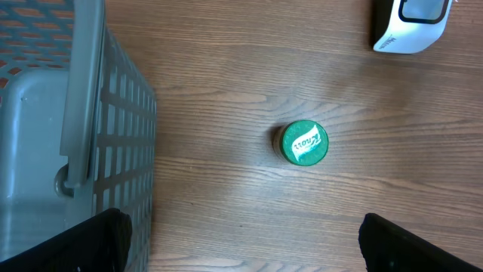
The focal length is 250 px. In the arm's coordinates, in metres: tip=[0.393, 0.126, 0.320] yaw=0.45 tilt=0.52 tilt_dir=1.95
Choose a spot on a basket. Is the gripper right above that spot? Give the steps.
Basket: pixel (78, 99)
Going straight down, the gripper lands at: (233, 168)
Gap right in the picture ≈ -0.097 m
Gap up in the picture ≈ 0.058 m
Picture right, in the arm's axes = (cos(yaw), sin(yaw)) = (cos(0.45), sin(0.45)) = (0.900, 0.435)
Picture up, in the arm's axes = (-sin(yaw), cos(yaw)) = (-0.435, 0.900)
Move = gap right · picture right + gap up · picture up = -0.097 · (0.900, 0.435) + 0.058 · (-0.435, 0.900) = (-0.113, 0.010) m
Goal = tip + move = (0.393, 0.126) + (-0.113, 0.010) = (0.280, 0.136) m
Distance to move = √((-0.113)² + 0.010²) = 0.113 m
Lined up (within 0.02 m)? 0.113 ≥ 0.02, so no
